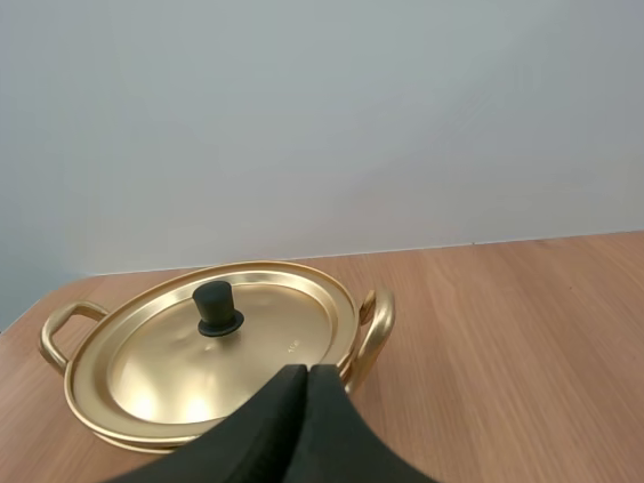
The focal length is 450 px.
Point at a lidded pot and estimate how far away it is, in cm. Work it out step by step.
Position in the image: (158, 379)
Endpoints: (63, 392), (394, 306)
Apparent size = √((394 - 63)² + (392 - 306)²) = 342 px
Real size ≈ 17.6 cm
Depth = focal length × real size / apparent size = 450 × 17.6 / 342 = 23.2 cm
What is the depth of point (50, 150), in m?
0.440
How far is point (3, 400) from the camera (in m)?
0.341
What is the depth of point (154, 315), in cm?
29.1
